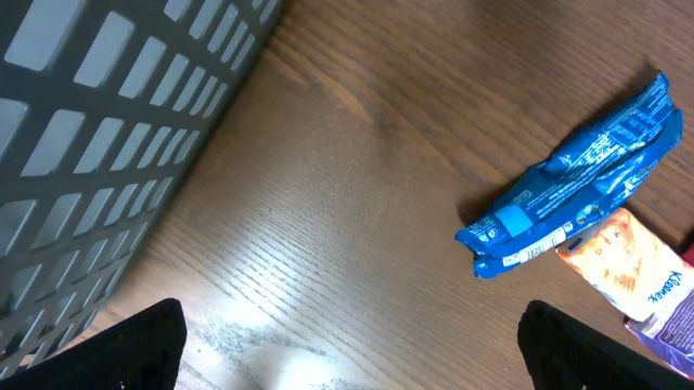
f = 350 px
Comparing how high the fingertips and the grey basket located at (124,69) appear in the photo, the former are lower.
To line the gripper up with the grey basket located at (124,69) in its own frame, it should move 8 cm to the left and 6 cm up.
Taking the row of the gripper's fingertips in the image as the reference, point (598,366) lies below it.
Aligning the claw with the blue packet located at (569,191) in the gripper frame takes 16 cm to the right and 4 cm down.
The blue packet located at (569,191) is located 23 cm from the end effector's fingertips.
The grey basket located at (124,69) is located 12 cm from the end effector's fingertips.
